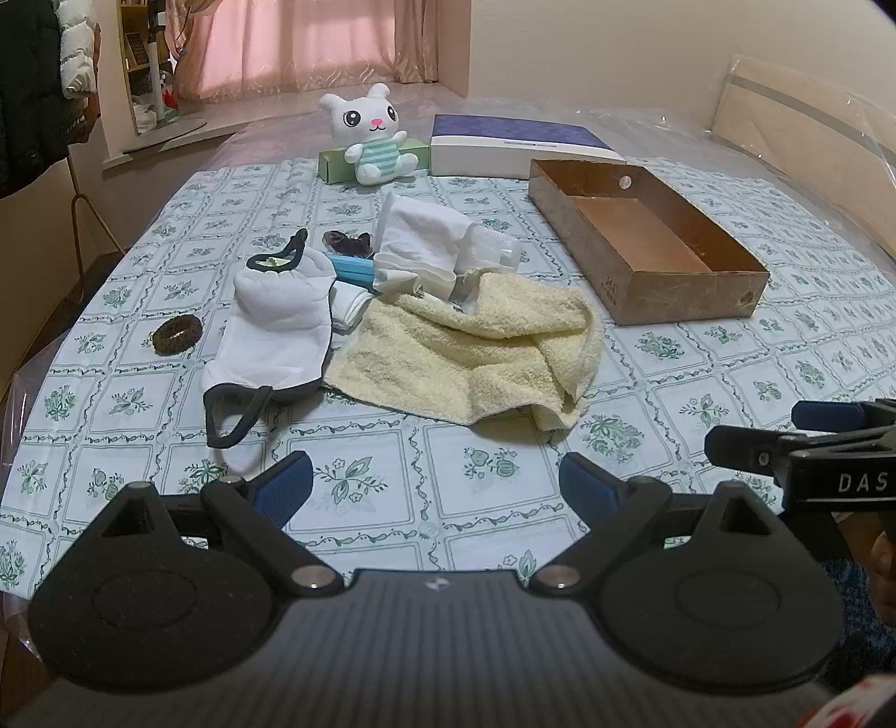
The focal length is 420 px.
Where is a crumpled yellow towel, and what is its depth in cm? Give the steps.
Pixel: (476, 348)
Opposite edges: (361, 321), (595, 372)
Size in the image = √((595 - 361)² + (372 - 321)²) = 239 px
Actual size ≈ 20.1 cm
Depth = focal length · actual size / size in the image = 420 · 20.1 / 239 = 35.3 cm
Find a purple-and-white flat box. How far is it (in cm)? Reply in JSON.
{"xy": [521, 146], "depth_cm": 65.6}
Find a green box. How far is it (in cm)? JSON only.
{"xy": [335, 162], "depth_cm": 63.8}
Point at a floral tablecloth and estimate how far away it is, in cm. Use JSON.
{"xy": [503, 503], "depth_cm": 26.2}
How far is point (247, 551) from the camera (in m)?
0.065
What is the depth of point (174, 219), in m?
0.552
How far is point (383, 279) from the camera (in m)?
0.360
